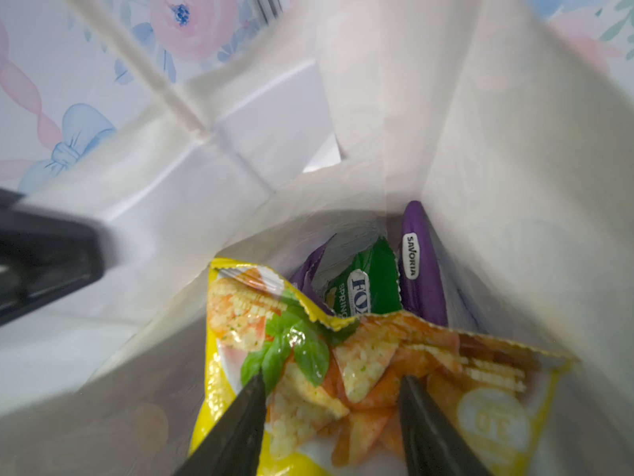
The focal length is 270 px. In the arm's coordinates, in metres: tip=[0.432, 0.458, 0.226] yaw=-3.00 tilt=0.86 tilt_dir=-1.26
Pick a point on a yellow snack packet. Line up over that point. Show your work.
Yellow snack packet: at (333, 364)
Where the gripper would land: (331, 389)
Error right in the image ≈ 0.001 m
Error up in the image ≈ 0.009 m
Image right, in the arm's axes = (cos(yaw), sin(yaw)) = (cos(-3.00), sin(-3.00)) = (-0.990, -0.141)
Image up, in the arm's axes = (-sin(yaw), cos(yaw)) = (0.141, -0.990)
Move = error right × image right + error up × image up = 0.001 × (-0.990, -0.141) + 0.009 × (0.141, -0.990) = (0.000, -0.009) m
Target = tip + move = (0.432, 0.458) + (0.000, -0.009) = (0.432, 0.449) m
Length of the move = √(0.000² + (-0.009)²) = 0.009 m
Already lined up (within 0.02 m)? 0.009 < 0.02, so yes
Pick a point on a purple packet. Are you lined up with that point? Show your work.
Purple packet: at (422, 296)
Where the gripper would land: (331, 389)
Error right in the image ≈ 0.041 m
Error up in the image ≈ 0.037 m
Image right, in the arm's axes = (cos(yaw), sin(yaw)) = (cos(-3.00), sin(-3.00)) = (-0.990, -0.141)
Image up, in the arm's axes = (-sin(yaw), cos(yaw)) = (0.141, -0.990)
Move = error right × image right + error up × image up = 0.041 × (-0.990, -0.141) + 0.037 × (0.141, -0.990) = (-0.035, -0.042) m
Target = tip + move = (0.432, 0.458) + (-0.035, -0.042) = (0.397, 0.416) m
Length of the move = √((-0.035)² + (-0.042)²) = 0.055 m
Lined up (within 0.02 m)? 0.055 ≥ 0.02, so no
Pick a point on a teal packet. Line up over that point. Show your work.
Teal packet: at (365, 291)
Where the gripper would land: (331, 389)
Error right in the image ≈ 0.012 m
Error up in the image ≈ 0.041 m
Image right, in the arm's axes = (cos(yaw), sin(yaw)) = (cos(-3.00), sin(-3.00)) = (-0.990, -0.141)
Image up, in the arm's axes = (-sin(yaw), cos(yaw)) = (0.141, -0.990)
Move = error right × image right + error up × image up = 0.012 × (-0.990, -0.141) + 0.041 × (0.141, -0.990) = (-0.006, -0.042) m
Target = tip + move = (0.432, 0.458) + (-0.006, -0.042) = (0.426, 0.416) m
Length of the move = √((-0.006)² + (-0.042)²) = 0.042 m
Already lined up (within 0.02 m)? 0.042 ≥ 0.02, so no
